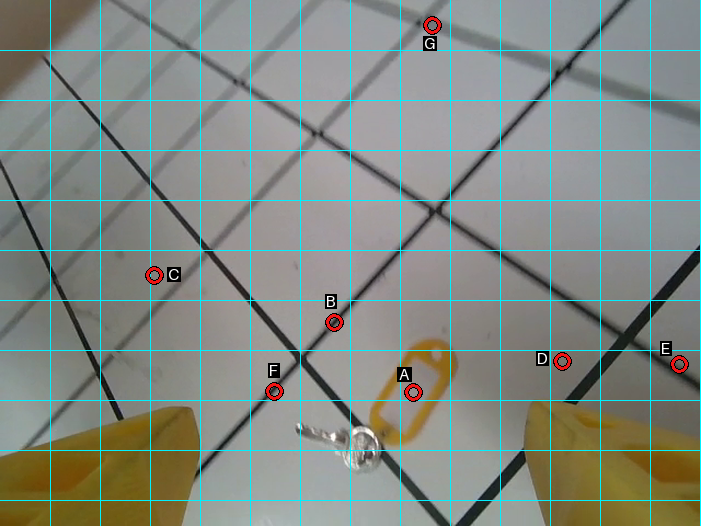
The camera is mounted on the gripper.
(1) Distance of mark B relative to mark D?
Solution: 103 mm
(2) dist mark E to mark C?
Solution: 276 mm
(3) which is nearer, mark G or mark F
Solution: mark F
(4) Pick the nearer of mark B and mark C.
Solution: mark B
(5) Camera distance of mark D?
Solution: 171 mm
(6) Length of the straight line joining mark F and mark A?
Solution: 70 mm
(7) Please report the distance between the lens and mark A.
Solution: 188 mm
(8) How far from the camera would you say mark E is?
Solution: 156 mm
